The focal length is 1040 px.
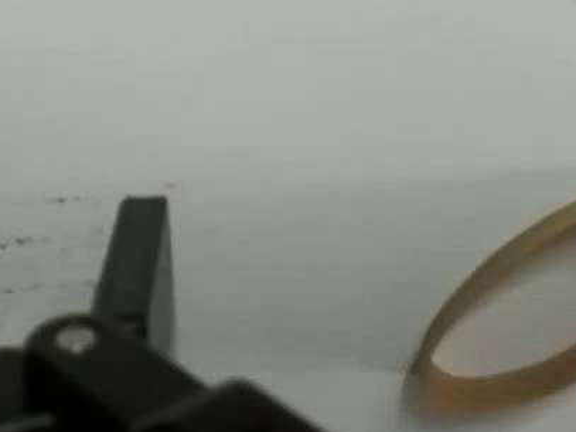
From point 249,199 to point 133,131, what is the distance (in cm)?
2.5

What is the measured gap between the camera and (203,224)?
0.19 m

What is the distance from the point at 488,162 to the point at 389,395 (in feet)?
0.15

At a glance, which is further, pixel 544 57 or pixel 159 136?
pixel 159 136

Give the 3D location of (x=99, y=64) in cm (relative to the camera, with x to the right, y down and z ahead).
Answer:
(-3.4, -2.7, 18.6)

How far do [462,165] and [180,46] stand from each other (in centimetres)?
5.3

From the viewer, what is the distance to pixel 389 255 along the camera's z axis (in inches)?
7.22

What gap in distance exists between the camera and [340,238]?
0.18 metres

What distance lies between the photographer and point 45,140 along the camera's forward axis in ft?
0.63

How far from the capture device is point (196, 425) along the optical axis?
9.4cm

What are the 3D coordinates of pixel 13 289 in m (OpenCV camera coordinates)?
(-0.053, 0.014, 0.203)

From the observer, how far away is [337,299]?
188 mm

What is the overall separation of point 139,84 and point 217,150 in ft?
0.06

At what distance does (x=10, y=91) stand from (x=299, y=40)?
0.06 meters

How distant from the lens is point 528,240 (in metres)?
0.17

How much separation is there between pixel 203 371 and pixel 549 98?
0.268 feet

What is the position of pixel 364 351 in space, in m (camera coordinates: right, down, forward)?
(0.014, 0.024, 0.190)

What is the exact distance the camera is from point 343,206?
18.3 cm

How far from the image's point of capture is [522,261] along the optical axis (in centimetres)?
17.6
